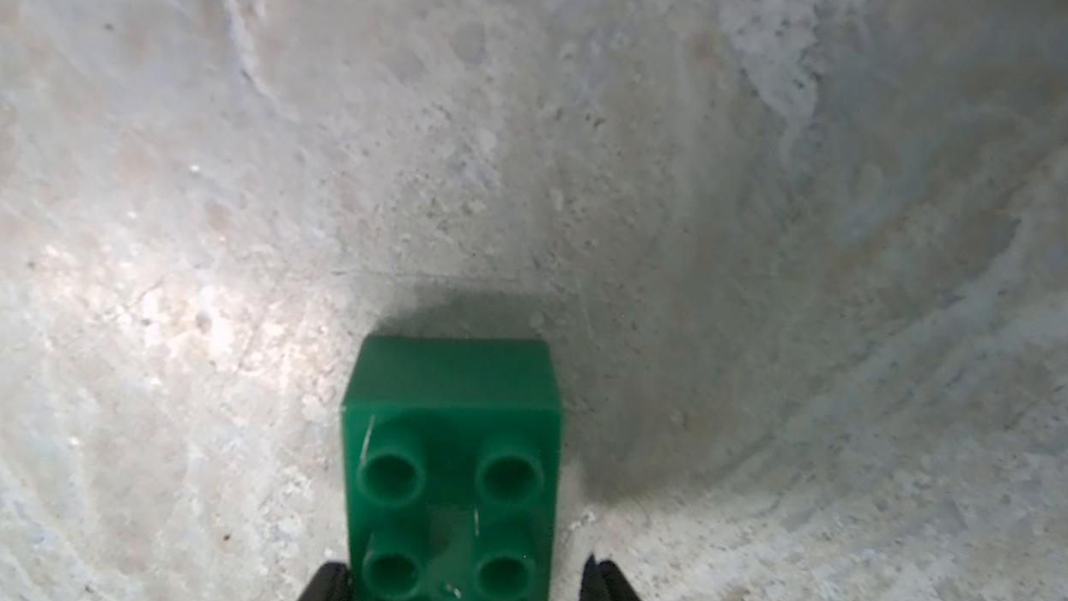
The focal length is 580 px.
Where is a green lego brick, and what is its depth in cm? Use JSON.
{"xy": [447, 408], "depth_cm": 8.1}
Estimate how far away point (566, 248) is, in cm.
9.3
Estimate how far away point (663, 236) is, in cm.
9.2
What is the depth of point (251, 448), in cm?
10.6
